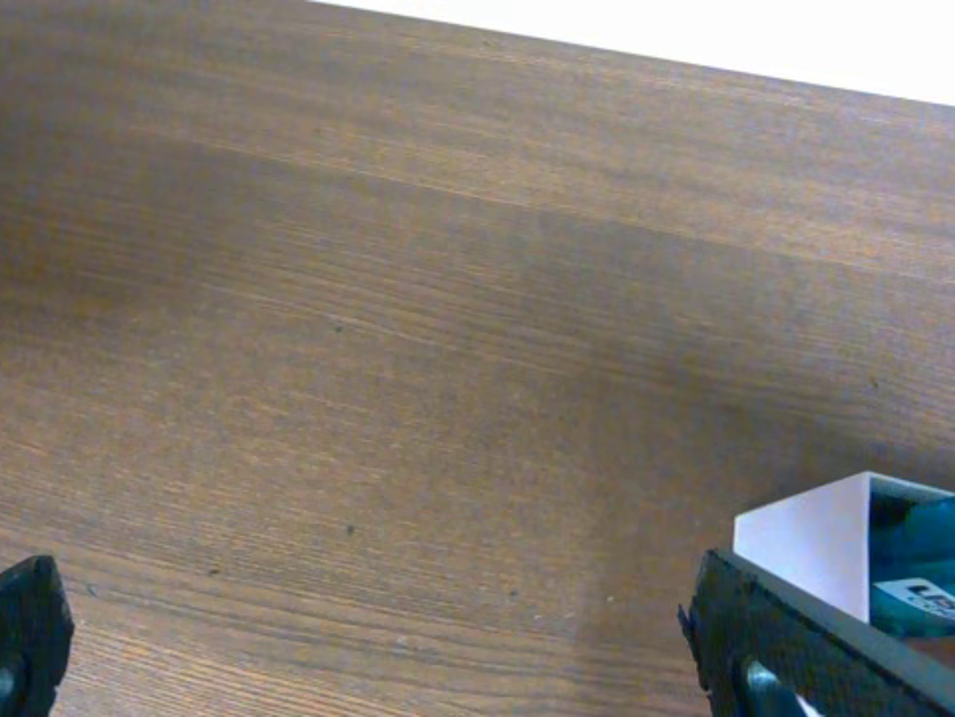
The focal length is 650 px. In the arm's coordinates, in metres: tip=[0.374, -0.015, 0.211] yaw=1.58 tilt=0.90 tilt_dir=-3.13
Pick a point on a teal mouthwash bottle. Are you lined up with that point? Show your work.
Teal mouthwash bottle: at (948, 554)
Going straight down, the gripper lands at: (381, 639)
Error right in the image ≈ 0.185 m
Error up in the image ≈ 0.023 m
Image right, in the arm's axes = (cos(yaw), sin(yaw)) = (cos(1.58), sin(1.58)) = (-0.009, 1.000)
Image up, in the arm's axes = (-sin(yaw), cos(yaw)) = (-1.000, -0.009)
Move = error right · image right + error up · image up = 0.185 · (-0.009, 1.000) + 0.023 · (-1.000, -0.009) = (-0.025, 0.185) m
Target = tip + move = (0.374, -0.015) + (-0.025, 0.185) = (0.349, 0.170) m
Distance to move = √((-0.025)² + 0.185²) = 0.187 m
Lined up (within 0.02 m)? 0.187 ≥ 0.02, so no
